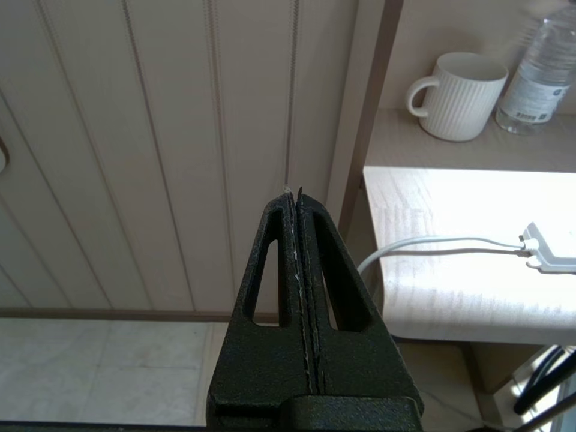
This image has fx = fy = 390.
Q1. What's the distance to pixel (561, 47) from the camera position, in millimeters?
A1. 495 millimeters

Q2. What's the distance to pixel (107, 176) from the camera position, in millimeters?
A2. 709 millimeters

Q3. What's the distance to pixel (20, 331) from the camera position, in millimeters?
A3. 1016 millimeters

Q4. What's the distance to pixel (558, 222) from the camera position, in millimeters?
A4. 425 millimeters

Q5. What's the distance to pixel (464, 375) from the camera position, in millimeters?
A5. 1034 millimeters

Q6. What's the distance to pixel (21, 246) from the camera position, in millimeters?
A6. 838 millimeters

